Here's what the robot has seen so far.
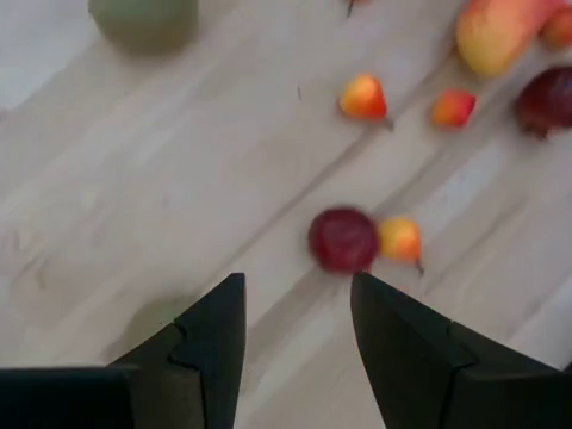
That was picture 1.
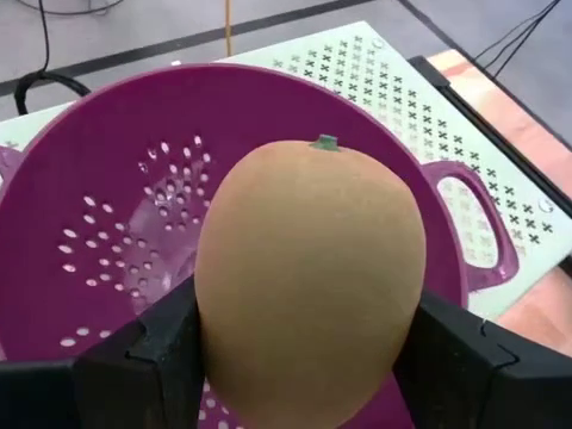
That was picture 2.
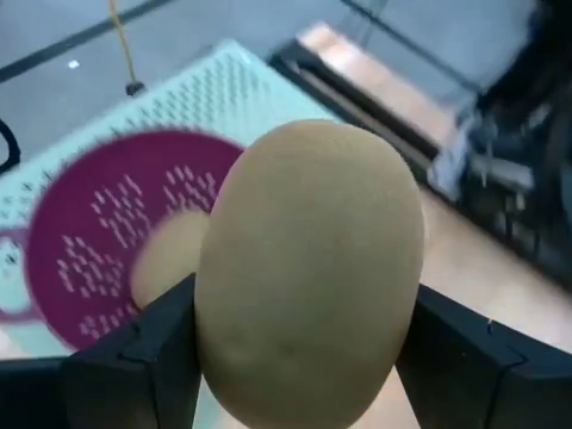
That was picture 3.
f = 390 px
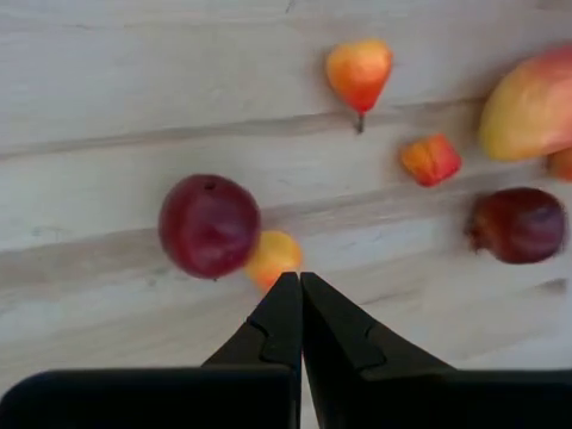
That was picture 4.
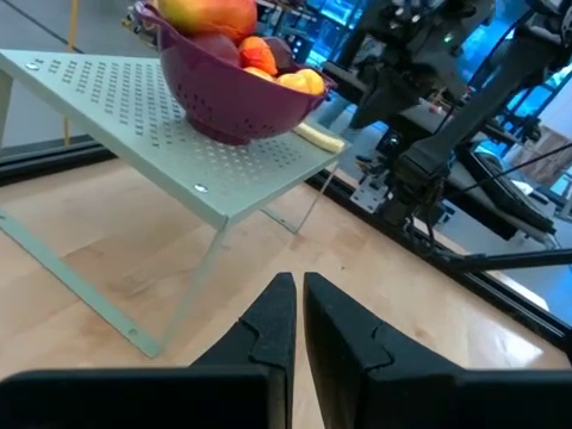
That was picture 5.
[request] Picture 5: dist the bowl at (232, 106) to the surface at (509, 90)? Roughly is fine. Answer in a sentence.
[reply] Measured point to point, the bowl at (232, 106) and the surface at (509, 90) are 0.54m apart.
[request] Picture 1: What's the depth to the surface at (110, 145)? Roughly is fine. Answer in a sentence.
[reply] The surface at (110, 145) is at a depth of 0.28m.
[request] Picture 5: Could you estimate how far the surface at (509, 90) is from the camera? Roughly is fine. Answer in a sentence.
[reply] The surface at (509, 90) sits 0.63m from the camera.
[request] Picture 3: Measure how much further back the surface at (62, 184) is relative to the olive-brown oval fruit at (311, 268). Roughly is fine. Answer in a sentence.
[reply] The depth of the surface at (62, 184) minus the depth of the olive-brown oval fruit at (311, 268) comes out to 0.13m.
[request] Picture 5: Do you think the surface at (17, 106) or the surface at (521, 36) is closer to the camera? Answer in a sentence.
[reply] In the comparison between the surface at (17, 106) and the surface at (521, 36), the closer to the camera is the surface at (521, 36).
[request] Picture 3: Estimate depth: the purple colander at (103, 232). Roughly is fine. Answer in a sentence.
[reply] The camera sees the purple colander at (103, 232) at a depth of 0.23m.
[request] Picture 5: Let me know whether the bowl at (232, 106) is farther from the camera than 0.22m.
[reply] yes
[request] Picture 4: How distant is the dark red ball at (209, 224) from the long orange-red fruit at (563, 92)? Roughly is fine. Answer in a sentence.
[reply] Going straight from the long orange-red fruit at (563, 92) to the dark red ball at (209, 224) covers 0.19m.
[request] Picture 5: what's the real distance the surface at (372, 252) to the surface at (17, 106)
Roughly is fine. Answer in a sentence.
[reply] The distance from the surface at (372, 252) to the surface at (17, 106) is 2.32m.
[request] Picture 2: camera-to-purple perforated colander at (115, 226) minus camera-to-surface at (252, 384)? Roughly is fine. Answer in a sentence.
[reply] Compared with the surface at (252, 384), the purple perforated colander at (115, 226) is farther from the lens by 0.07m.
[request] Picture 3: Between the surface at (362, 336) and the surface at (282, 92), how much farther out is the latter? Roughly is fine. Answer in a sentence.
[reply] Along the optical axis, the surface at (282, 92) is offset behind the surface at (362, 336) by 0.30m.
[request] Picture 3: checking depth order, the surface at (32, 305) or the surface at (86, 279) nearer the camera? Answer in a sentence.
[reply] The surface at (32, 305) and the surface at (86, 279) differ in depth, and the closer of them is the surface at (32, 305).
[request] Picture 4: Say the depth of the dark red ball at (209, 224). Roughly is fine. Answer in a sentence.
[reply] The camera's distance to the dark red ball at (209, 224) comes out to 0.16m.
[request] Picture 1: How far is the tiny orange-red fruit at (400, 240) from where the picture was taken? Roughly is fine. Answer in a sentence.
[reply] In camera coordinates, the tiny orange-red fruit at (400, 240) has a depth of 0.28m.
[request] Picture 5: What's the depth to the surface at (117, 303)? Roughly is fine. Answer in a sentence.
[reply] The camera is separated from the surface at (117, 303) by 0.33m.
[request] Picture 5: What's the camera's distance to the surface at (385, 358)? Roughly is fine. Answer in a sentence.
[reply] The surface at (385, 358) sits 0.06m from the camera.
